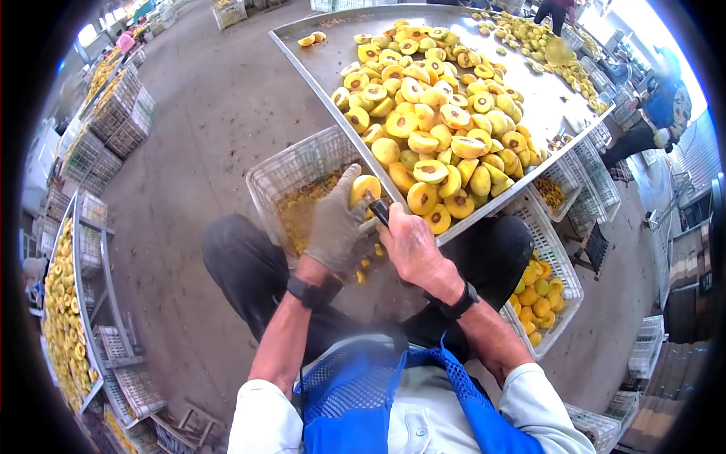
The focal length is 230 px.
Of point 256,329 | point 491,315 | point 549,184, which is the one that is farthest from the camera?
point 549,184

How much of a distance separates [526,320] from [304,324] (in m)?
0.73

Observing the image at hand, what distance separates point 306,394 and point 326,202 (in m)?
0.36

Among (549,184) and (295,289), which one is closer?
(295,289)

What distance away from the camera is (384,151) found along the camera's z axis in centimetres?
47.7

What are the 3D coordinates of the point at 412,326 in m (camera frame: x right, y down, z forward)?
(0.086, 0.207, 0.484)

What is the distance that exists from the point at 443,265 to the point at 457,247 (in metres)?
0.20

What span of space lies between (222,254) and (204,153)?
3.286ft

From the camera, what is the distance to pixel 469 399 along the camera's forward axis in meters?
0.20

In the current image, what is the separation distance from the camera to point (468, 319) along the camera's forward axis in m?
0.32

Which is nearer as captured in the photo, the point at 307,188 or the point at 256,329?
the point at 256,329

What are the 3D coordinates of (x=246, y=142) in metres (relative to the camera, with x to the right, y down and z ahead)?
(-0.641, -0.455, 0.977)

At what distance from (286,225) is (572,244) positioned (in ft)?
4.70

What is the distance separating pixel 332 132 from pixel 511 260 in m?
0.66

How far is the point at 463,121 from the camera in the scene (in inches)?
18.39

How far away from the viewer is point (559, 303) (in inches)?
25.65

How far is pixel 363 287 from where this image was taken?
0.84 m

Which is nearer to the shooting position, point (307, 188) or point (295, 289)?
point (295, 289)

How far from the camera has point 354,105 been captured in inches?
20.35

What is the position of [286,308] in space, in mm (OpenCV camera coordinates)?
(-128, 111, 314)

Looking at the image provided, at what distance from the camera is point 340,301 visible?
84.6 centimetres

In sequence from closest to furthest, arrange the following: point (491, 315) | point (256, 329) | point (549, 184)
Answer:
1. point (491, 315)
2. point (256, 329)
3. point (549, 184)

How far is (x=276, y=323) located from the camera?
12.19 inches
